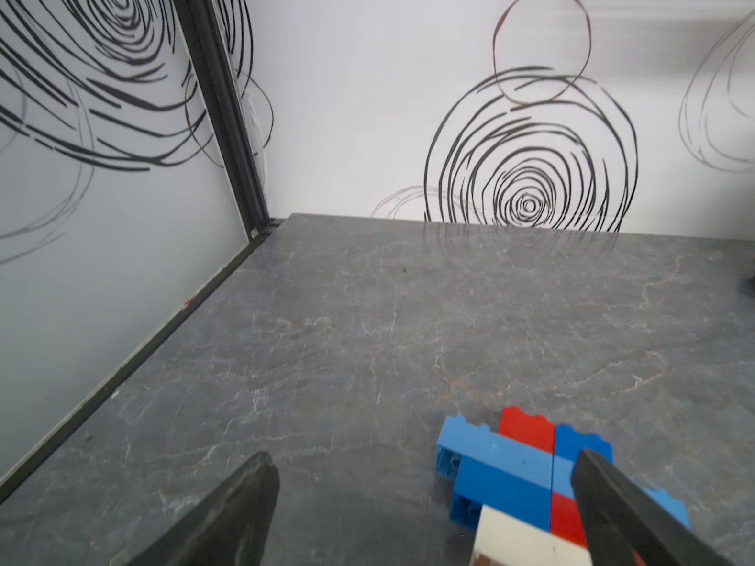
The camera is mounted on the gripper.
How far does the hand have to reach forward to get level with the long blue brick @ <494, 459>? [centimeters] That'd be 5.2 cm.
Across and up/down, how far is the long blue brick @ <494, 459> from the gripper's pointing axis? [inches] It's 1.5 in right and 2.8 in down.
